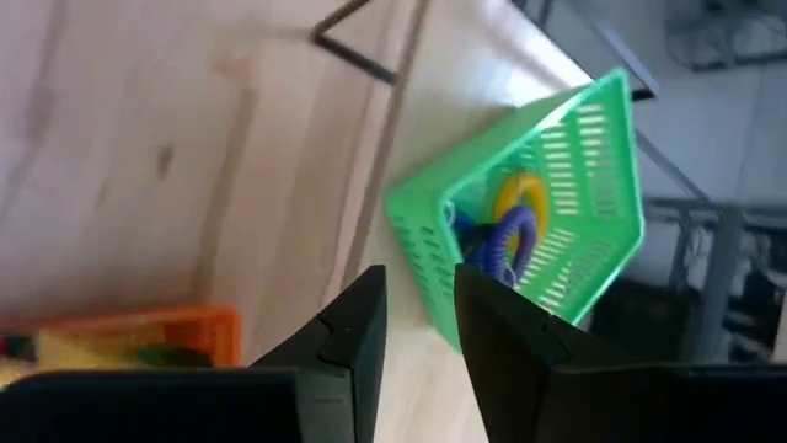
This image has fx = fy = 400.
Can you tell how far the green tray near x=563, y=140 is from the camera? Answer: 26.2 cm.
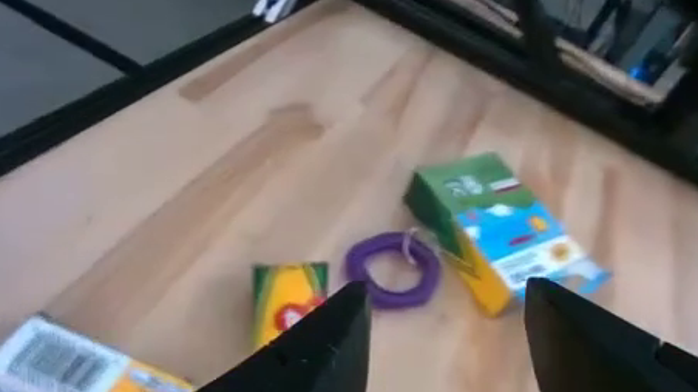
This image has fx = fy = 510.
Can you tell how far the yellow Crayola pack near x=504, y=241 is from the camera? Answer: 29.0 cm.
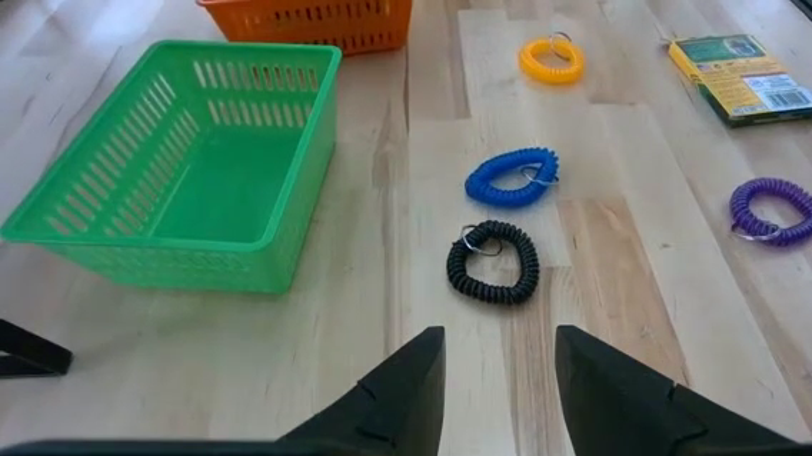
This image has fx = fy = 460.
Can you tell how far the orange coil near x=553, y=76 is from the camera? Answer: 34.7 cm.
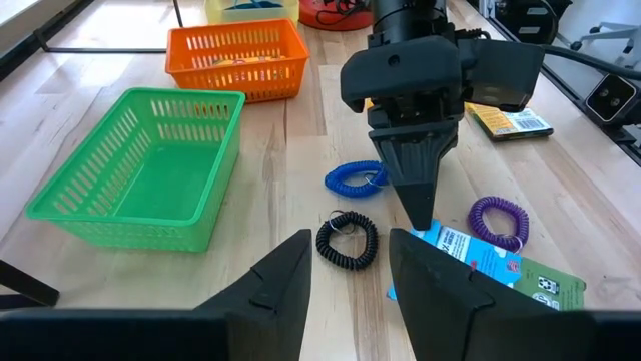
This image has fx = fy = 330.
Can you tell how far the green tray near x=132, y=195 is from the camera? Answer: 28.5 cm.
